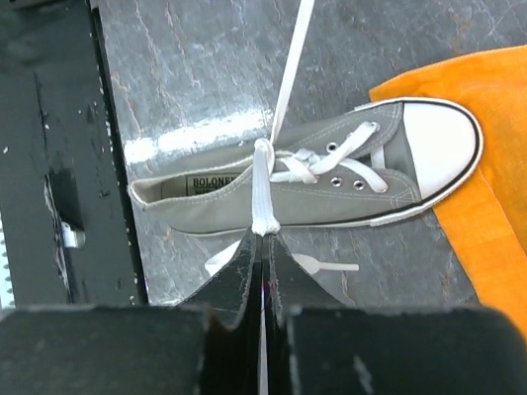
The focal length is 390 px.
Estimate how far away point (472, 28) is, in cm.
31.8
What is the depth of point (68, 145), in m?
0.35
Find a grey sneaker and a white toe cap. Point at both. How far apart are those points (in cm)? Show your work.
Grey sneaker: pixel (373, 166), depth ≈ 27.9 cm
White toe cap: pixel (441, 133), depth ≈ 27.2 cm
Offset in the image plane ≈ 5.2 cm
Depth offset = 27.9 - 27.2 = 0.7 cm
Distance = sqrt(offset in the image plane^2 + depth offset^2) = sqrt(5.2^2 + 0.7^2) = 5.2 cm
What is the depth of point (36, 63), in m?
0.35
